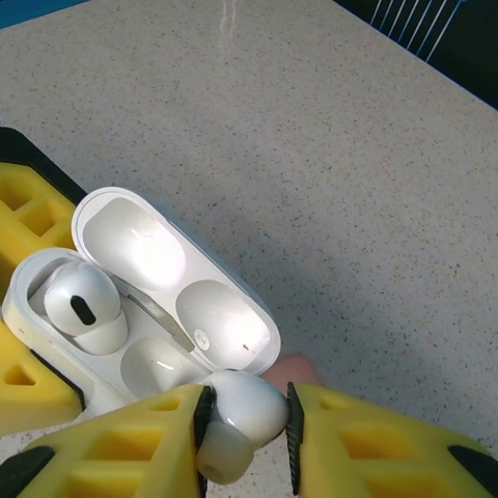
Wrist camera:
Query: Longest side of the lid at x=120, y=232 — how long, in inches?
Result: 2.3 in.
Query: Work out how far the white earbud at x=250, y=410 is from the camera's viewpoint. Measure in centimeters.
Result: 8.2 cm.
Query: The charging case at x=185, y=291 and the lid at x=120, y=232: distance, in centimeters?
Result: 2.1 cm.
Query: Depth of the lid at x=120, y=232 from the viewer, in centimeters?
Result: 9.7 cm.
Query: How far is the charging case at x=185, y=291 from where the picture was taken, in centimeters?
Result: 9.6 cm.
